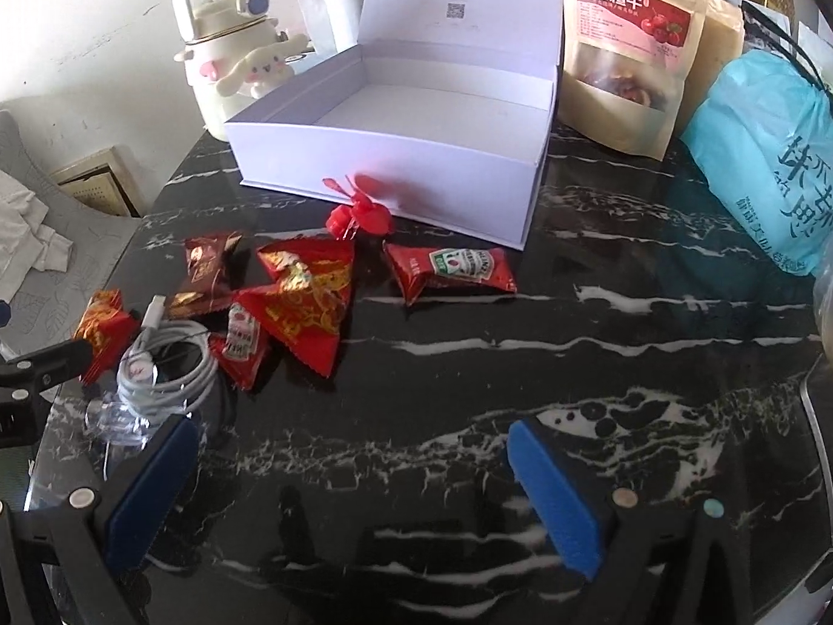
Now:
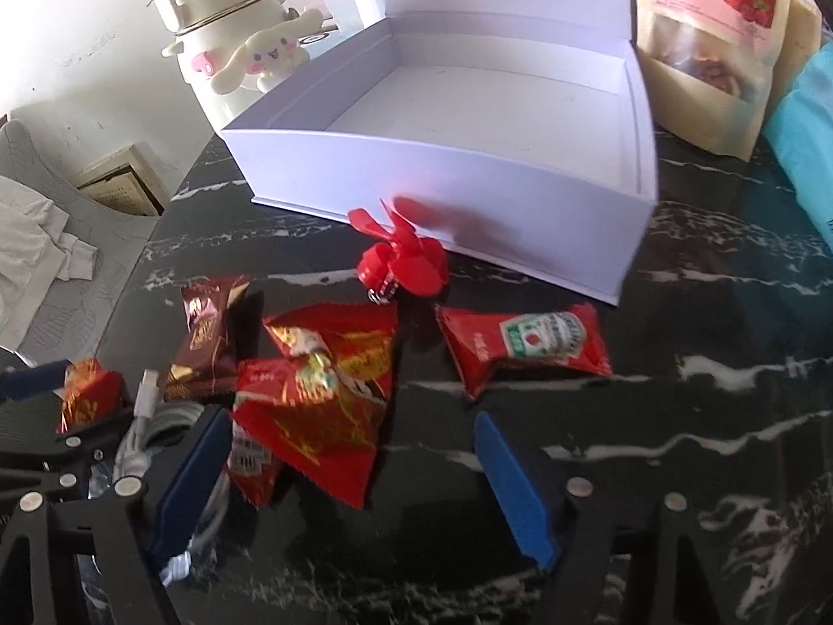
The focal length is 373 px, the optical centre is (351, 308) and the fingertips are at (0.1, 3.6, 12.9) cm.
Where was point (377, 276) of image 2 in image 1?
[341, 226]
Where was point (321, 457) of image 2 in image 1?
[298, 338]
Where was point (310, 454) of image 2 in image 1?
[290, 335]
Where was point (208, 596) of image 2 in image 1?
[197, 476]
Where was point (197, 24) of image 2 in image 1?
[207, 37]
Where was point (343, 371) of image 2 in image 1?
[316, 280]
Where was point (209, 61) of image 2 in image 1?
[214, 69]
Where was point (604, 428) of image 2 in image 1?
[515, 328]
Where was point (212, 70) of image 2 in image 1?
[216, 76]
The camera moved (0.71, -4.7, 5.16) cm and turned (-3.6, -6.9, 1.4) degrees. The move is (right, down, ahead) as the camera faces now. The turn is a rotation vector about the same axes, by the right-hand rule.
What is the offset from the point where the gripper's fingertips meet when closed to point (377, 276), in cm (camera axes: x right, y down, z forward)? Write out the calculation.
In image 1: (341, 226)
Lens distortion: small
Without the rotation = (341, 226) rotated by (3.6, 6.9, -1.4) degrees = (384, 200)
Parallax in y = 200 - 276 = -76 px
Pixels from centre = 200 - 308 = -108 px
Depth = (focal length × move down - pixels from centre × move ahead) / parallax = (373 × (-4.7) - (-108) × 5.16) / (-76) = (-1753.1 - (-557.28)) / (-76) = -1195.82 / (-76) = 15.7 cm
Right of the camera = (x - centre x) × depth / focal length = (377 - 351) × 15.7 / 373 = 1.1 cm
Down from the camera = (y - centre y) × depth / focal length = (276 - 308) × 15.7 / 373 = -1.3 cm
From the fingertips = (right, down, depth) - fingertips = (1.1, -1.3, 15.7) - (0.1, 3.6, 12.9) = (1.0, -4.9, 2.8) cm
If I closed now, would that point be between the fingertips? no
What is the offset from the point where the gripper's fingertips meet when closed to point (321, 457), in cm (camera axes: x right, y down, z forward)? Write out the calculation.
In image 1: (298, 338)
Lens distortion: small
Without the rotation = (298, 338) rotated by (3.6, 6.9, -1.4) degrees = (344, 315)
Parallax in y = 315 - 457 = -142 px
Pixels from centre = 315 - 308 = 7 px
Depth = (focal length × move down - pixels from centre × move ahead) / parallax = (373 × (-4.7) - 7 × 5.16) / (-142) = (-1753.1 - 36.12) / (-142) = -1789.22 / (-142) = 12.6 cm
Right of the camera ≈ -1.1 cm
Down from the camera ≈ 5.4 cm
From the fingertips = (right, down, depth) - fingertips = (-1.1, 5.4, 12.6) - (0.1, 3.6, 12.9) = (-1.2, 1.8, -0.3) cm
If I closed now, would that point be between the fingertips? maybe
